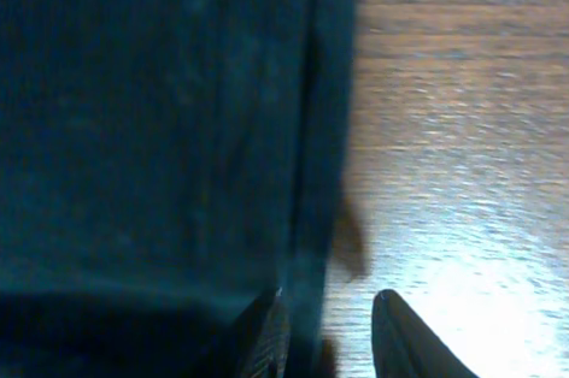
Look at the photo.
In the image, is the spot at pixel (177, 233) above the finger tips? yes
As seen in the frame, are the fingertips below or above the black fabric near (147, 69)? below
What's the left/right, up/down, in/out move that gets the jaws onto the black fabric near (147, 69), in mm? left by 44; up by 53; forward by 24
